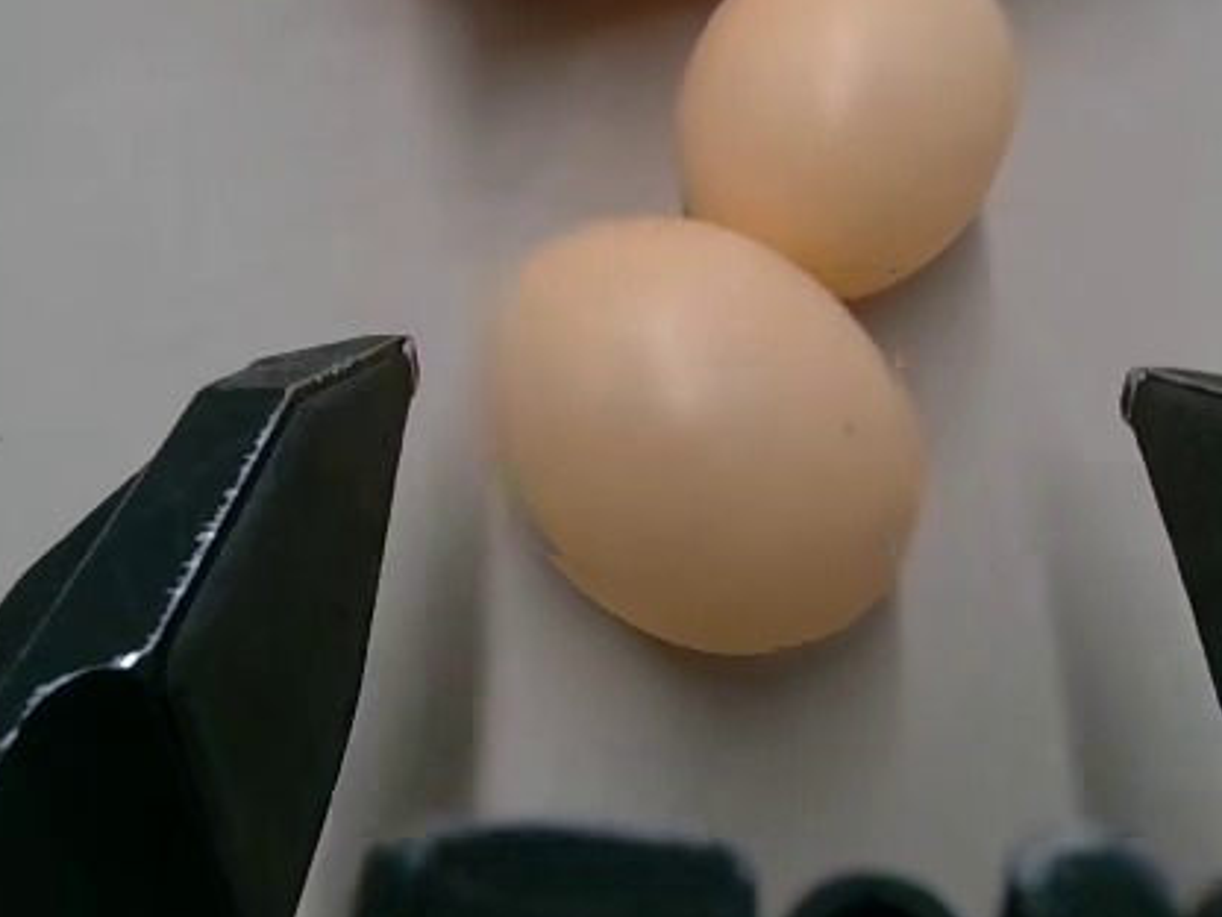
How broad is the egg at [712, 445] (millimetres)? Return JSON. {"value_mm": 35}
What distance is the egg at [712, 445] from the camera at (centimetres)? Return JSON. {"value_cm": 9.9}
